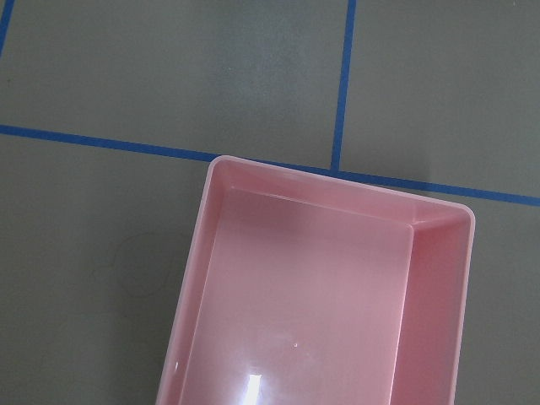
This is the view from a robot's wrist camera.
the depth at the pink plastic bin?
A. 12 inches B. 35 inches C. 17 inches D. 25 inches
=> C. 17 inches
